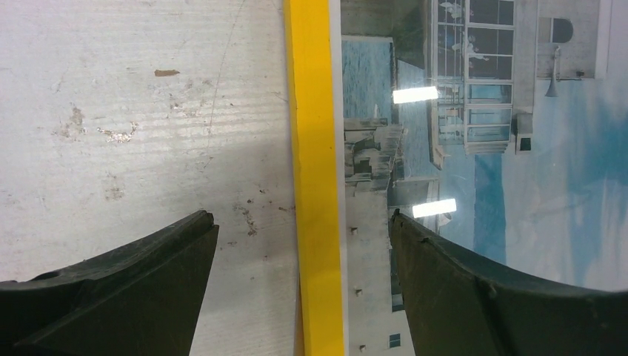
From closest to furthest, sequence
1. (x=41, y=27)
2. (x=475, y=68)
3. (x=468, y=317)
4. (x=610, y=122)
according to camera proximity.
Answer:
1. (x=468, y=317)
2. (x=41, y=27)
3. (x=475, y=68)
4. (x=610, y=122)

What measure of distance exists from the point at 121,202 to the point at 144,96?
0.06m

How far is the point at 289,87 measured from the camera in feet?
0.57

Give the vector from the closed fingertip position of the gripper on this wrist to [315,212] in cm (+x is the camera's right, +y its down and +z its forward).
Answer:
(0.7, 0.0, 2.9)

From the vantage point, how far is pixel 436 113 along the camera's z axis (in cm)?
20.8

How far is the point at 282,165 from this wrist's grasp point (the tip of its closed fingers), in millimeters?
52

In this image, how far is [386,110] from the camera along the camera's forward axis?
200 mm

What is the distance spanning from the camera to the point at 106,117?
0.555 feet

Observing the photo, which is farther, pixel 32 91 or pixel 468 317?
pixel 32 91

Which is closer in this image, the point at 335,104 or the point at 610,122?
the point at 335,104

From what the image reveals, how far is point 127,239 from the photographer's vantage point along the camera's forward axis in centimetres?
17.8

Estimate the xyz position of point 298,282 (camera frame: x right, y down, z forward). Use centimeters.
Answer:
(-0.8, 6.3, 20.0)

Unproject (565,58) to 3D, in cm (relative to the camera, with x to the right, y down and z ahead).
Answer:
(18.2, -8.9, 22.7)

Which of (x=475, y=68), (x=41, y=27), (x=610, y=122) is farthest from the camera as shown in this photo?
(x=610, y=122)

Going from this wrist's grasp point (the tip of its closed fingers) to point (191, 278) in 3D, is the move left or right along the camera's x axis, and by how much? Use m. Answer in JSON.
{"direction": "left", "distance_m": 0.040}

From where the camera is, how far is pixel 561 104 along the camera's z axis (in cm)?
23.1

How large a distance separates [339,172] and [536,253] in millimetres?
170

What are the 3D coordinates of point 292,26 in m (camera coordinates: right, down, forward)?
(-0.010, -0.079, 0.163)

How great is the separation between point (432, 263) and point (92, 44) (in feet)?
0.63

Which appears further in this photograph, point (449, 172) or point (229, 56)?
point (449, 172)

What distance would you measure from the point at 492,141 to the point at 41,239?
28.0 centimetres

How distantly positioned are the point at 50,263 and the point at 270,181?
0.413 ft

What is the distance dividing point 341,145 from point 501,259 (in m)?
0.15

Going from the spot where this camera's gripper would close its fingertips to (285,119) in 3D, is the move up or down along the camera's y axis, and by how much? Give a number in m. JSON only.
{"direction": "up", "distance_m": 0.054}

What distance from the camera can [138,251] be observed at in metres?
0.09

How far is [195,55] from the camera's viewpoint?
0.18m

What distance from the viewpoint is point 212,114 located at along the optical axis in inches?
7.12
